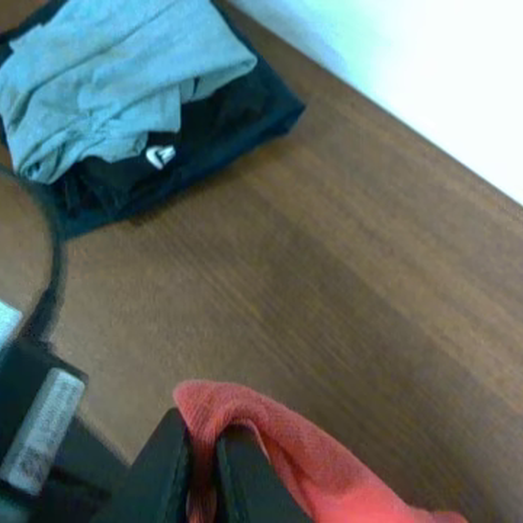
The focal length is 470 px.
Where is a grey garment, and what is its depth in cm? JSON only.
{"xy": [96, 80], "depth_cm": 40.7}
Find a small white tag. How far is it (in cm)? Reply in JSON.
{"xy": [41, 433], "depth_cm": 11.4}
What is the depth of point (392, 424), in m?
0.36
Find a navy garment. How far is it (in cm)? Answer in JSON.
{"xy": [106, 191], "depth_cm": 42.7}
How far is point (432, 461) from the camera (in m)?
0.35
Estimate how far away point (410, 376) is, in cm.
37.1
